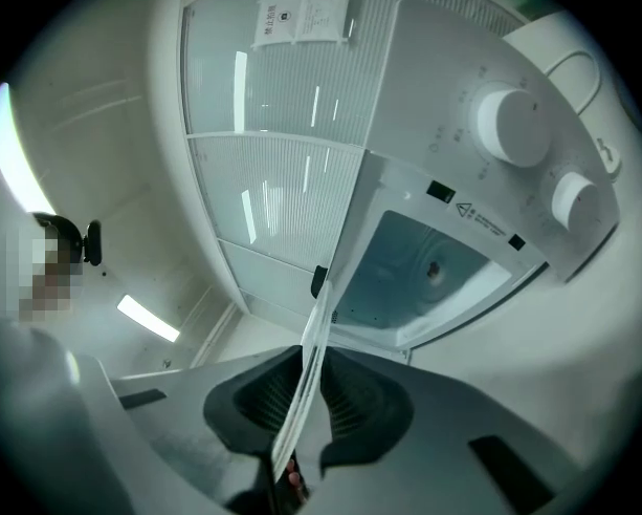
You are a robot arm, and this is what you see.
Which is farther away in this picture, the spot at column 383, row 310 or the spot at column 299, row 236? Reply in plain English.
The spot at column 299, row 236 is further.
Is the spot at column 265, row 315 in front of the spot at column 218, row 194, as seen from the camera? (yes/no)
No
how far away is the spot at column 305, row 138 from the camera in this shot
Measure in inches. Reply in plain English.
About 28.9 in from the camera.
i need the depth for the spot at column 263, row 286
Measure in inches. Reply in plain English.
Around 78.9 in.
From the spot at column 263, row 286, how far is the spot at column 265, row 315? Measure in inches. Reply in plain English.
They're about 43.8 in apart.
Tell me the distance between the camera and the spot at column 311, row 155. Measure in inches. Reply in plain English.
The spot at column 311, row 155 sits about 31.3 in away.
